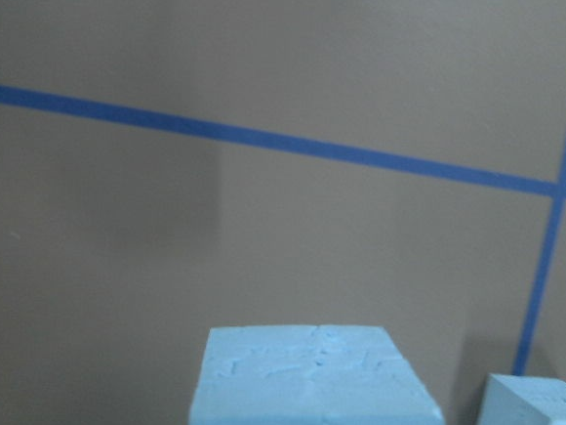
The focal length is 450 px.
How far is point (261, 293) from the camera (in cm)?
28.1
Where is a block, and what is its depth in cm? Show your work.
Location: (271, 380)
Opposite edges: (199, 381), (419, 381)
Size in the image = 419 - 199 = 220 px
Physical size: about 5.7 cm
Distance from the camera = focal length * physical size / size in the image = 450 * 5.7 / 220 = 11.7 cm
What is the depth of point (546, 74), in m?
0.293
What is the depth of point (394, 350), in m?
0.135
